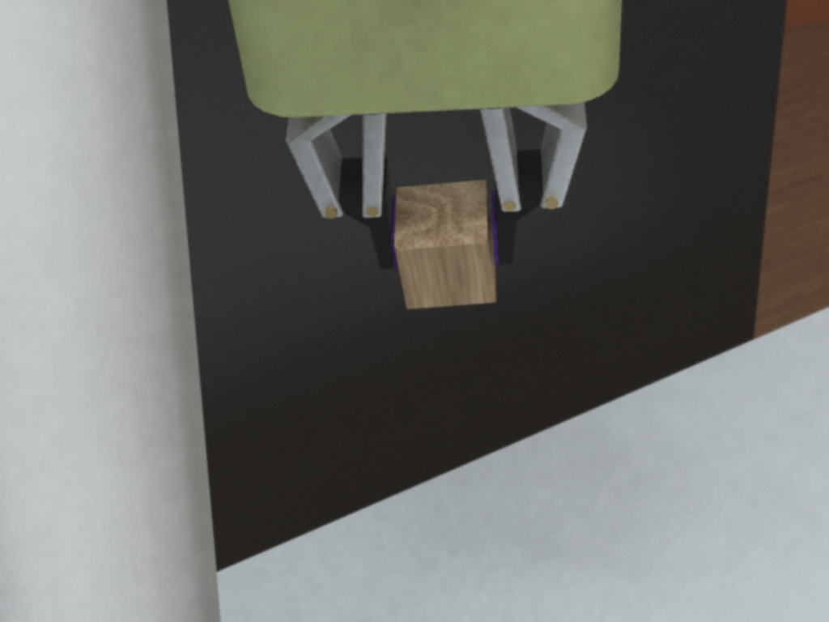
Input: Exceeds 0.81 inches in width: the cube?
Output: yes
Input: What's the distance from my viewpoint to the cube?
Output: 19.8 inches
